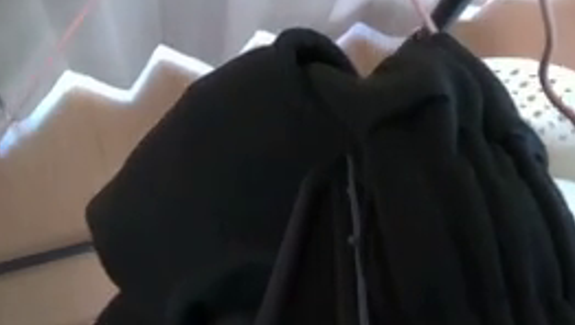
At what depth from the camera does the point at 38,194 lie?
4.433 feet

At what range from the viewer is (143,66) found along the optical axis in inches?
55.71

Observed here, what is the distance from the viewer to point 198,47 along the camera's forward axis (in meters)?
1.374

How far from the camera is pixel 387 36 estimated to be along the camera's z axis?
1567mm

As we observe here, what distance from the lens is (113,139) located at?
1.406 m

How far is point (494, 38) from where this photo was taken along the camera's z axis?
1603 millimetres
